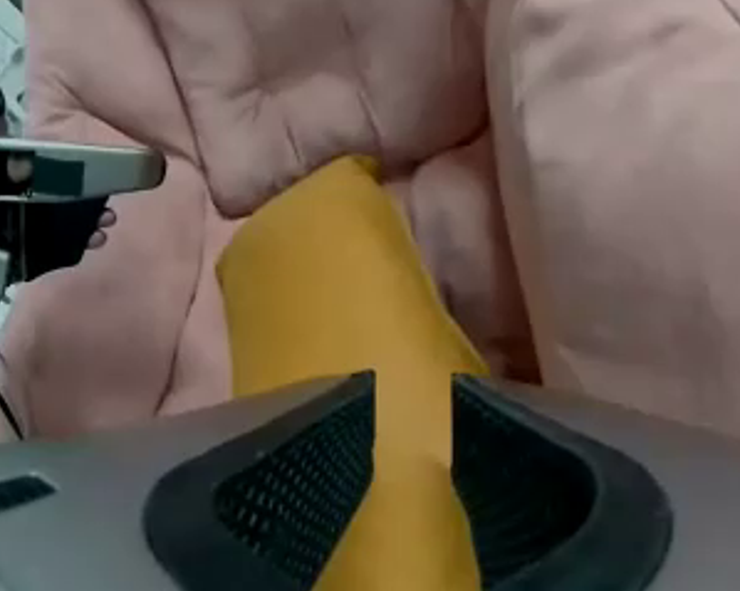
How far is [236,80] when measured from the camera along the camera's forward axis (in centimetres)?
36.3

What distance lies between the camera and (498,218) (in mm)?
255

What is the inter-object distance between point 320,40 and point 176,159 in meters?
0.23

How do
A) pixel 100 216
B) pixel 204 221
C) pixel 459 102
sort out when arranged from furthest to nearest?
1. pixel 204 221
2. pixel 459 102
3. pixel 100 216

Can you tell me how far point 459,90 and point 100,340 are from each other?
0.40 metres

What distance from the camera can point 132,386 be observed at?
13.41 inches

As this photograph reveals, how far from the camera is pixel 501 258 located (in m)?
0.25

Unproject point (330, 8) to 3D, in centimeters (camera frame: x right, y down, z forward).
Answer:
(-4.5, -27.3, 29.1)

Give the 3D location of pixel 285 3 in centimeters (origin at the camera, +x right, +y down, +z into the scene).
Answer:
(-9.4, -28.8, 30.0)

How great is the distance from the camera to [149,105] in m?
0.37

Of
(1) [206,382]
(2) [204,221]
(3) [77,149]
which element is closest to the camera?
(3) [77,149]

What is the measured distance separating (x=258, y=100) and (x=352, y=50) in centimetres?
13.0

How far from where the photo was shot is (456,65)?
0.887ft

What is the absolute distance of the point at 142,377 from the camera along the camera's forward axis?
0.35m

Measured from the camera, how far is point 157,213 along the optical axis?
385 mm

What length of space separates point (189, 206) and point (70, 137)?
0.517ft

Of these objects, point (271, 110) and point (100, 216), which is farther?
point (271, 110)

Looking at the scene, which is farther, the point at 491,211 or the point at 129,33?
the point at 129,33

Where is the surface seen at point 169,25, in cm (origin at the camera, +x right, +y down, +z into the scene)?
(-24.9, -30.1, 34.1)

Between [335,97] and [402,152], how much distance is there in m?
0.09

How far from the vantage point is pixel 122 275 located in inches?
13.69

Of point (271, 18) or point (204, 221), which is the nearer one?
point (271, 18)

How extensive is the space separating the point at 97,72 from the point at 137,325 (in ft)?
0.94
